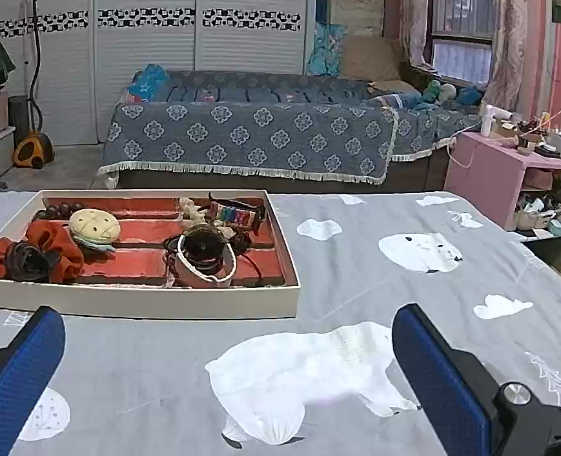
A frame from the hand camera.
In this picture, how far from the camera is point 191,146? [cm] About 164.7 cm
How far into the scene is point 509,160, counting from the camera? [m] About 1.596 m
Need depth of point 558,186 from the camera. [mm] About 1818 mm
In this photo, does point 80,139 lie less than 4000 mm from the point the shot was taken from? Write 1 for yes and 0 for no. 1
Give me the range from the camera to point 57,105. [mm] About 3159 mm
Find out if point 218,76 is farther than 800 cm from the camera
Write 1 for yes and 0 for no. 0
